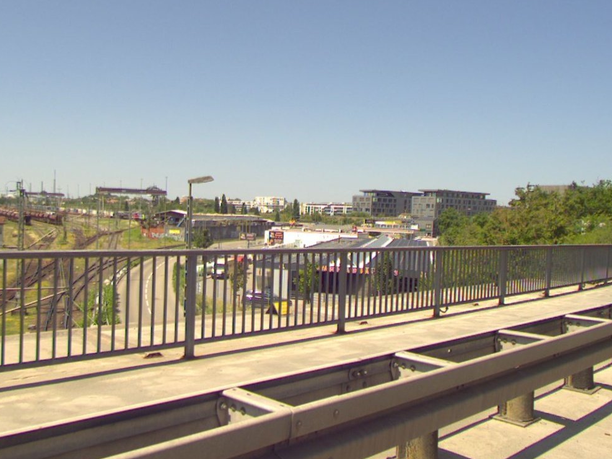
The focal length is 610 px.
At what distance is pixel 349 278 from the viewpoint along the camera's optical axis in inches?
296

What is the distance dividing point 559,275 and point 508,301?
270 centimetres

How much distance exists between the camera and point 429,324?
8405 millimetres

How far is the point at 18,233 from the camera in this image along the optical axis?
5003 centimetres

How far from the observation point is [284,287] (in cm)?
662

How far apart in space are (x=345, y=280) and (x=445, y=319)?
2134 mm

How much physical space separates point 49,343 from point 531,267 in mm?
36858

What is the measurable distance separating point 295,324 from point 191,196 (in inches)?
471

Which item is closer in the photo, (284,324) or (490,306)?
(284,324)

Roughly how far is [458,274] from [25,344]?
1460 inches

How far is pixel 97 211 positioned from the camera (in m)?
45.6

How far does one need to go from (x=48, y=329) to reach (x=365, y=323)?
141 ft

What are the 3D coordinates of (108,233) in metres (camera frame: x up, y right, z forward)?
(-0.42, -24.65, 74.04)

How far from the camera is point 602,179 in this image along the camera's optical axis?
79.7 metres

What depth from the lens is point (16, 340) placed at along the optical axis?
40.3 metres

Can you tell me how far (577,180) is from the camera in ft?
268

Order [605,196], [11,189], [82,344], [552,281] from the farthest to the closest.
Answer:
[605,196] → [11,189] → [82,344] → [552,281]

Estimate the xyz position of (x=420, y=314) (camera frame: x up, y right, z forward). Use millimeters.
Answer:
(-1188, 1627, 9206)

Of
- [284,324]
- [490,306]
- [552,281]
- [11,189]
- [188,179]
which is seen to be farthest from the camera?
[11,189]

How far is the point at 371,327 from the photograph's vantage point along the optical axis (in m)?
7.81

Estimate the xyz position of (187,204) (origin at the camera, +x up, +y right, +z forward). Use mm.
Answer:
(759, -3660, 18708)

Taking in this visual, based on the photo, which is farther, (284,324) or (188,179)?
(188,179)

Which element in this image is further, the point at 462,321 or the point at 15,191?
the point at 15,191
